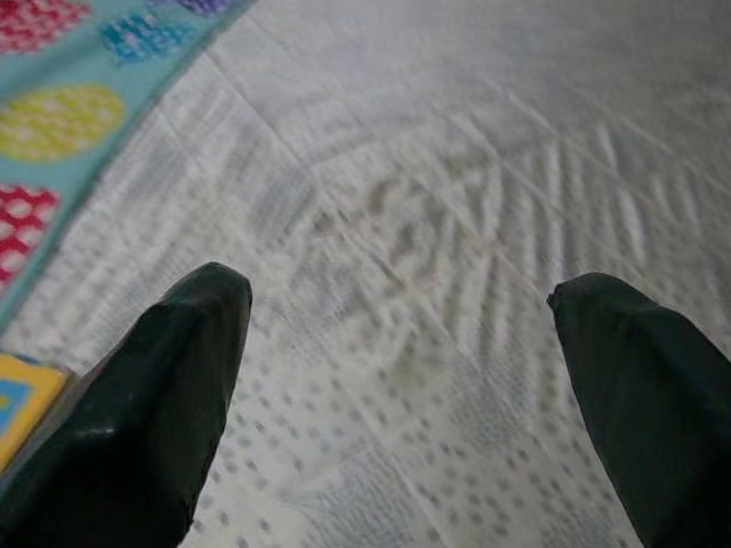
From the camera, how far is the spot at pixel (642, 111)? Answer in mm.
626 millimeters
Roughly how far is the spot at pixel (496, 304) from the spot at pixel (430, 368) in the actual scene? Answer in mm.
92 millimeters
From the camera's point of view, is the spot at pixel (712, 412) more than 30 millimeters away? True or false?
true
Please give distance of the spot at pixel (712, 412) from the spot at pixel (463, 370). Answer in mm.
334 millimeters
